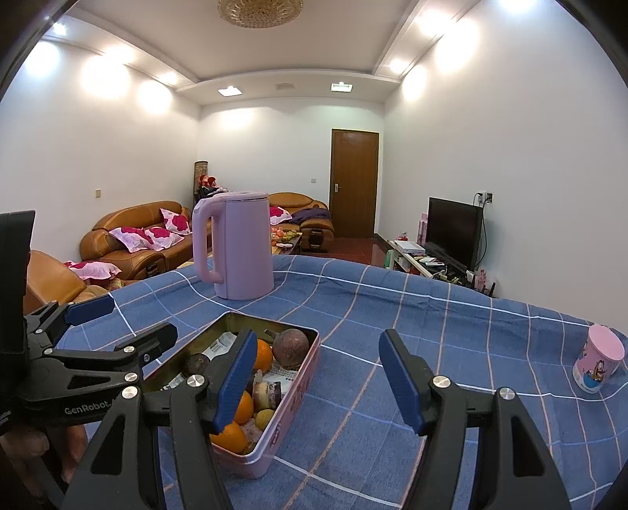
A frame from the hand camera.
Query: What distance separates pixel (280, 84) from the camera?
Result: 124 inches
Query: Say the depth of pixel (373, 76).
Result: 106 inches
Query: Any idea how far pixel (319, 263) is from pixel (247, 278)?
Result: 7 inches
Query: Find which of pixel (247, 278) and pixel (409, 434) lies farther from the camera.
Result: pixel (247, 278)
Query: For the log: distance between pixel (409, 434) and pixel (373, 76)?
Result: 160 inches
